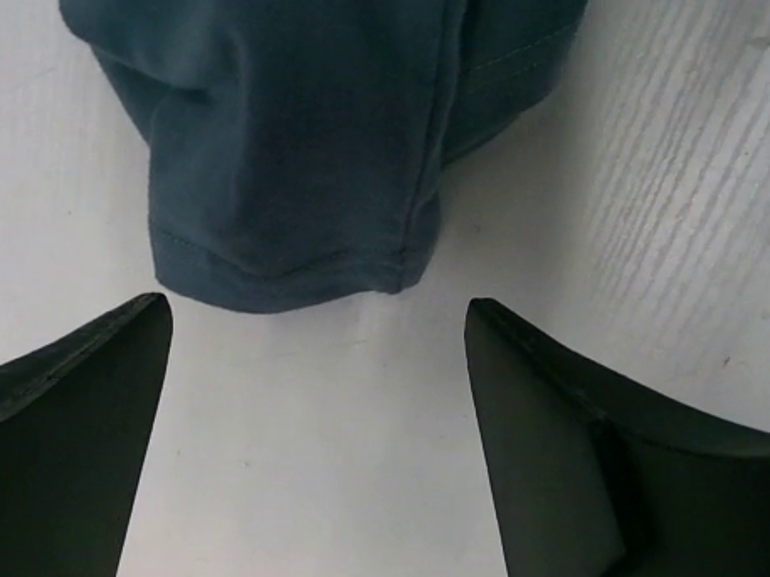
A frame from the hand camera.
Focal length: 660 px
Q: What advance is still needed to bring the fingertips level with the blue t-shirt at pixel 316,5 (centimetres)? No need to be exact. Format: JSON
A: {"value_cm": 2}
